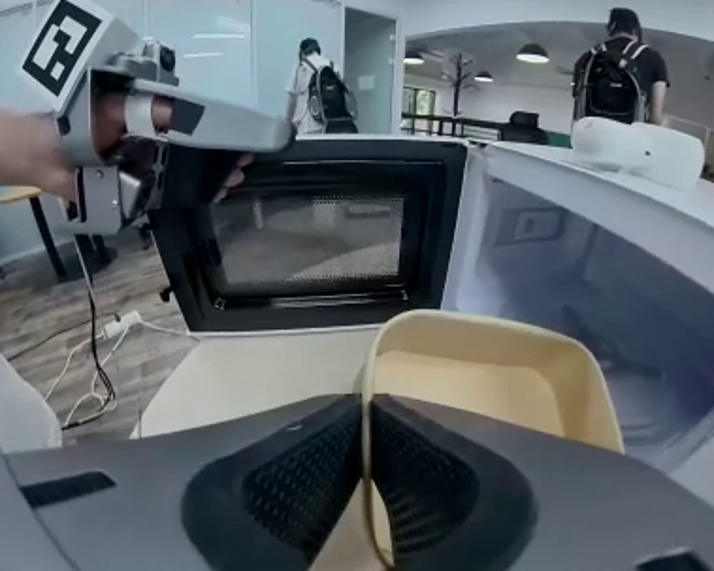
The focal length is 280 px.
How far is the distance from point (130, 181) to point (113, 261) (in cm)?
259.8

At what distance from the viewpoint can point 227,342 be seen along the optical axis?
0.380m

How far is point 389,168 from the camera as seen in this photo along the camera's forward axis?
273 mm

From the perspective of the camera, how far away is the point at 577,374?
0.157 m

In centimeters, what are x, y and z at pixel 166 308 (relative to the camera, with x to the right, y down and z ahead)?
(-115.5, 15.6, 157.9)

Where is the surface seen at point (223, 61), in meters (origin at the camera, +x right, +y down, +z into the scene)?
(-1.465, -2.331, 2.352)

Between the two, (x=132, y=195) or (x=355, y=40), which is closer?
(x=132, y=195)

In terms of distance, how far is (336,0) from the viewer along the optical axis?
99.39 inches

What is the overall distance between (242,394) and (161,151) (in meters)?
0.267

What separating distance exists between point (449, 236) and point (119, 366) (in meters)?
1.688

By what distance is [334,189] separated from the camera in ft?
0.938

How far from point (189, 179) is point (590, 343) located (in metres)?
0.469

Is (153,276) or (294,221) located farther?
(153,276)

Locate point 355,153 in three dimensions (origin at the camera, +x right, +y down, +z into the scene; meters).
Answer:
(-0.003, -0.129, 0.260)

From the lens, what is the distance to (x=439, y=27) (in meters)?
2.746

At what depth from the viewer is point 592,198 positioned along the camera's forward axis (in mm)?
150

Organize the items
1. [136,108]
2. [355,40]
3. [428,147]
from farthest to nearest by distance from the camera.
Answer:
[355,40] > [428,147] > [136,108]

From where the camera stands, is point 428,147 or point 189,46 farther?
point 189,46

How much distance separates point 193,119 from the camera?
140 mm

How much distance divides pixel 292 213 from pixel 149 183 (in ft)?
0.489

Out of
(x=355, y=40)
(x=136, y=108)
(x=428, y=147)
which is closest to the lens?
(x=136, y=108)

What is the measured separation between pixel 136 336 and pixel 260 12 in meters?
3.379

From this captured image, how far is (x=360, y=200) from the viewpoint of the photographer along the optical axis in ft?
0.983
